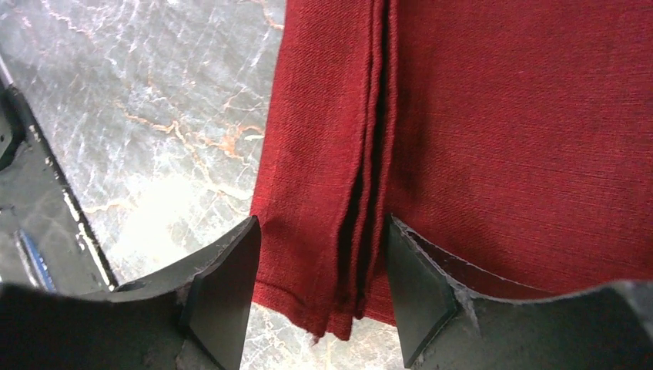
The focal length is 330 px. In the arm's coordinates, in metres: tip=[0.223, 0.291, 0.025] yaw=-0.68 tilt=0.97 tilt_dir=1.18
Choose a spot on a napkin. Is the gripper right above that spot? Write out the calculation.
Napkin: pixel (500, 116)
Spot straight below the gripper: (321, 223)
Error right in the image ~ 0.073 m
Error up in the image ~ 0.043 m
Image right, in the arm's axes = (cos(yaw), sin(yaw)) = (cos(-0.68), sin(-0.68)) = (0.778, -0.629)
Image up, in the arm's axes = (-sin(yaw), cos(yaw)) = (0.629, 0.778)
Move = error right * image right + error up * image up = 0.073 * (0.778, -0.629) + 0.043 * (0.629, 0.778) = (0.084, -0.012) m
Goal = tip + move = (0.223, 0.291) + (0.084, -0.012) = (0.307, 0.279) m
Length of the move = sqrt(0.084**2 + (-0.012)**2) = 0.085 m
Lined up (within 0.02 m)? 0.085 >= 0.02, so no
